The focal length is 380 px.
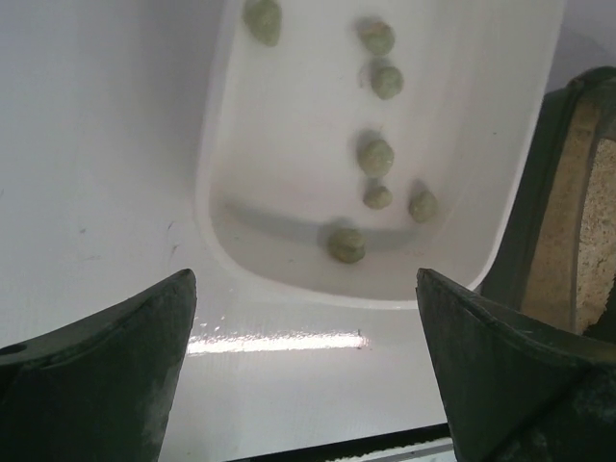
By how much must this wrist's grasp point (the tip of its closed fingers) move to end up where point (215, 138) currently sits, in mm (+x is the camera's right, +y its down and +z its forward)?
(-55, -75, 76)

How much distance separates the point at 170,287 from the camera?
4.87 inches

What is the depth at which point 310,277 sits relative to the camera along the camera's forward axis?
0.310 metres

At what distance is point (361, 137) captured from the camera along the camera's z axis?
35.4 centimetres

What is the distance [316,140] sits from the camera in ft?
1.102

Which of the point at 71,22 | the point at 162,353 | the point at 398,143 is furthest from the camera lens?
the point at 398,143

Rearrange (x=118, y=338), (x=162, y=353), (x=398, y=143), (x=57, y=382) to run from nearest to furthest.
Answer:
1. (x=57, y=382)
2. (x=118, y=338)
3. (x=162, y=353)
4. (x=398, y=143)

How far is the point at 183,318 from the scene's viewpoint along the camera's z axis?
0.134 meters

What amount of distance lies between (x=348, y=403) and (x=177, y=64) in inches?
14.43

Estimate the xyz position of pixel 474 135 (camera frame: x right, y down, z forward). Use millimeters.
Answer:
(166, -98, 379)

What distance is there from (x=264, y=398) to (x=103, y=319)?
0.991 ft

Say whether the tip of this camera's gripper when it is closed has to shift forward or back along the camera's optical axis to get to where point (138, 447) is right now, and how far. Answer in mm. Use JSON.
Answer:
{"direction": "back", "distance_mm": 50}

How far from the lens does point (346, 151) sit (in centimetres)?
35.0

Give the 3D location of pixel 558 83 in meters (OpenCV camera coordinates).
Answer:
(0.304, -0.182, 0.454)

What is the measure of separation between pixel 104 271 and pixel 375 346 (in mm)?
276

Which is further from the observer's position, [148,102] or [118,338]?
[148,102]

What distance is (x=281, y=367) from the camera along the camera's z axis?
36.4 centimetres

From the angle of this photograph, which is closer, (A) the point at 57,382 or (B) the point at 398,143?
(A) the point at 57,382

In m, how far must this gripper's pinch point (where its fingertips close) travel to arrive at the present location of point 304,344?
0.239

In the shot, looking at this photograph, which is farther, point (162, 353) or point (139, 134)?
point (139, 134)

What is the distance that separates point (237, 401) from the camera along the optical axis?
0.351m

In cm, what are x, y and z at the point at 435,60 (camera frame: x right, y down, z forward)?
(12.5, -17.2, 37.2)

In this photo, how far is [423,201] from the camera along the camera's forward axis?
14.84 inches

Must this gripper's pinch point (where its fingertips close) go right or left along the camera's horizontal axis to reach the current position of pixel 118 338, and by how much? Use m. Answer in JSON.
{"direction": "left", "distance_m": 0.044}

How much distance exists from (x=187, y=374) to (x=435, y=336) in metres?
0.265

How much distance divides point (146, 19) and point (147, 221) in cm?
14.8

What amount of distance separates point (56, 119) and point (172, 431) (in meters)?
0.271
